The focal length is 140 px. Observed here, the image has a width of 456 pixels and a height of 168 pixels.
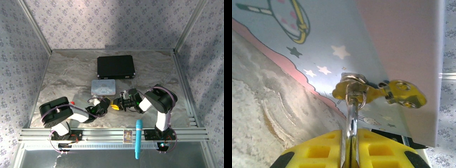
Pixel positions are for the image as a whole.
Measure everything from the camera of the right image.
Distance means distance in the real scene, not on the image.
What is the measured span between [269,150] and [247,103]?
0.029 m

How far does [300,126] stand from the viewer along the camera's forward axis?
0.092m

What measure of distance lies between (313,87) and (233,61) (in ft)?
0.134

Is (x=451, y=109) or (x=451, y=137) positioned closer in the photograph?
(x=451, y=137)

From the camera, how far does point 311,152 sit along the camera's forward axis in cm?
6.9

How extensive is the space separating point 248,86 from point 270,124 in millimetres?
24

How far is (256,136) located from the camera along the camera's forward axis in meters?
0.070

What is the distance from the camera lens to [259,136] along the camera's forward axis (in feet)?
0.233

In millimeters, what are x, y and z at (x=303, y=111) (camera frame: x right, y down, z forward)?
(-27, 19, 93)

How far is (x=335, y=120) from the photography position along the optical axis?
0.398 ft

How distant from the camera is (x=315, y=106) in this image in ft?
0.335

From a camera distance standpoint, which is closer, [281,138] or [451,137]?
[281,138]

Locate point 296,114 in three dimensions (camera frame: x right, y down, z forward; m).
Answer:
(-0.030, 0.019, 0.089)

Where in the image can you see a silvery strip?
(352, 123)

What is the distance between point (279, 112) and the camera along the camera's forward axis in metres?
0.079

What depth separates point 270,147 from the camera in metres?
0.076

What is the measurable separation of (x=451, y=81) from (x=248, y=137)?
0.882 meters

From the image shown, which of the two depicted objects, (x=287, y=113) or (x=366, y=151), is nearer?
(x=366, y=151)
